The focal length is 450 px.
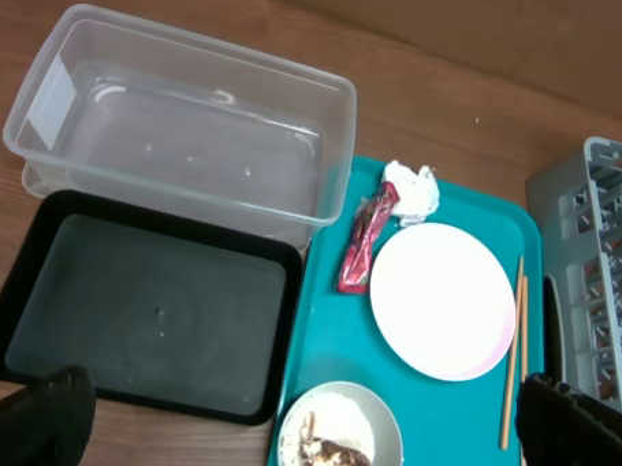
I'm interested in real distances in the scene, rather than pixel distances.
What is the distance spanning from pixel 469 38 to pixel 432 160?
207 mm

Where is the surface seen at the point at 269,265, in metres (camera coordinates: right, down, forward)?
(-0.046, 0.037, 0.502)

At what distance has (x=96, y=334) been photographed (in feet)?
1.424

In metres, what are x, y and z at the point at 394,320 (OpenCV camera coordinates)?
(0.096, 0.101, 0.513)

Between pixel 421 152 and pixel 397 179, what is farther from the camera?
pixel 421 152

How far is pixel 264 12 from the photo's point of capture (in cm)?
64.2

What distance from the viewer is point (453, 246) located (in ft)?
1.844

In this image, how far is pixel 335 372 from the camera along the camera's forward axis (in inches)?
18.86

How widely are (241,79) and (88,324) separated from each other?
0.314m

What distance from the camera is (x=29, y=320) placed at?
42.3 cm

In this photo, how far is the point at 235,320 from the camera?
0.472 metres

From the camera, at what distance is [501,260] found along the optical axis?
1.913 feet

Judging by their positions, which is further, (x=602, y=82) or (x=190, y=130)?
(x=602, y=82)

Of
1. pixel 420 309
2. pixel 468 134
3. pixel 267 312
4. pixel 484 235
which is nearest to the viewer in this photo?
pixel 267 312

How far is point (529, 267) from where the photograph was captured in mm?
586

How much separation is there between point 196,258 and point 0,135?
25.5cm

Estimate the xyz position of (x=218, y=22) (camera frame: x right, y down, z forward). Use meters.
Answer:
(-0.129, -0.293, 0.615)

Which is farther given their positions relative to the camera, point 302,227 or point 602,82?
point 602,82

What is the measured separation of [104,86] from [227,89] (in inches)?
5.74

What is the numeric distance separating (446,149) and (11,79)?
55.7cm

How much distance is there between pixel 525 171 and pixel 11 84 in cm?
68.6

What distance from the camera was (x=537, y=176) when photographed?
2.061 ft

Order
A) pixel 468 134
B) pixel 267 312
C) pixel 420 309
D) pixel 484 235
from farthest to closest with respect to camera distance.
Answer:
pixel 468 134, pixel 484 235, pixel 420 309, pixel 267 312
